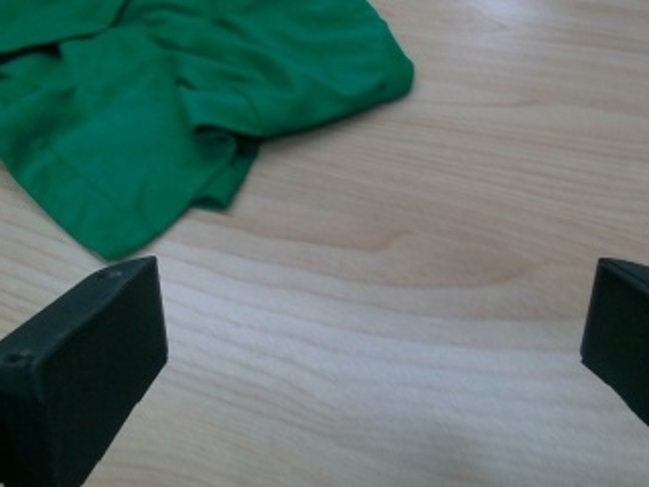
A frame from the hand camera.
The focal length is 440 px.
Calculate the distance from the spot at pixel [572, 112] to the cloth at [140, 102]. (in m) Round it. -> 0.22
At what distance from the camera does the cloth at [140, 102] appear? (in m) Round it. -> 0.22
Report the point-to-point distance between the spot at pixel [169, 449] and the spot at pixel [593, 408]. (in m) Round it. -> 0.14
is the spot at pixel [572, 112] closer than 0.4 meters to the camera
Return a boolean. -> true
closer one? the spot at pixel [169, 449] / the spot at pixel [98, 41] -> spot at pixel [169, 449]
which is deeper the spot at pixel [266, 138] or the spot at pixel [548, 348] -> spot at pixel [266, 138]
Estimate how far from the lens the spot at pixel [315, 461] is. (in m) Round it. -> 0.14
